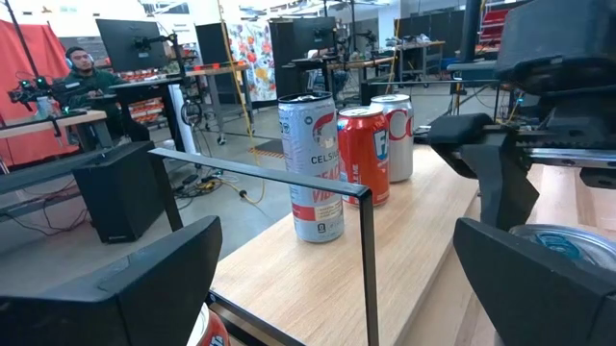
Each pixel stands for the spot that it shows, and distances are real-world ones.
| point column 588, row 289 to point column 137, row 160 straight line | 2.6 meters. |
| depth order point column 92, row 256 vs point column 588, row 289 - farther | Point column 92, row 256. |
| Euclidean point column 92, row 256–point column 599, row 158 | 2.5 meters. |
| camera depth of point column 599, row 158 | 0.2 meters. |
